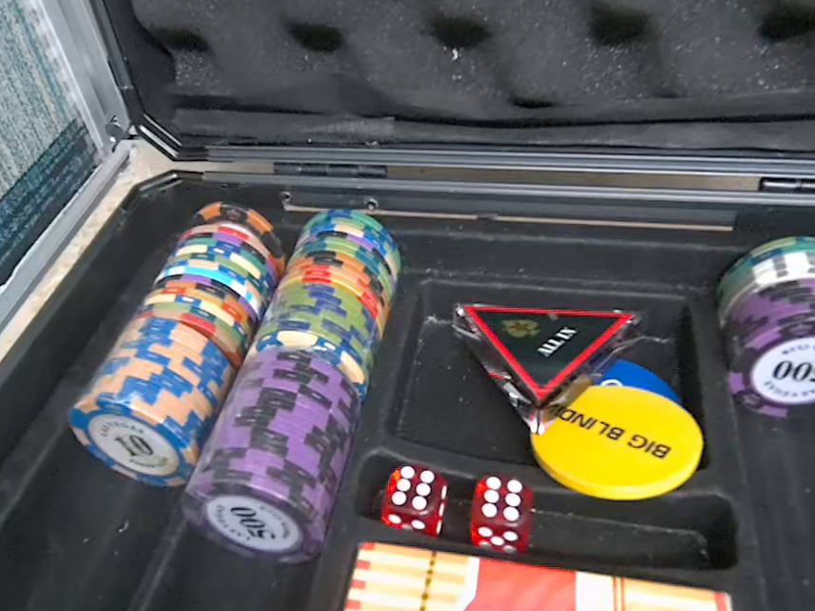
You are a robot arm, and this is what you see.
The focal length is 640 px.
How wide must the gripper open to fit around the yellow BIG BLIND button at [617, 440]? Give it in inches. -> 1.6 in
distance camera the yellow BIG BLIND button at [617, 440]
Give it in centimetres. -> 18.0 cm
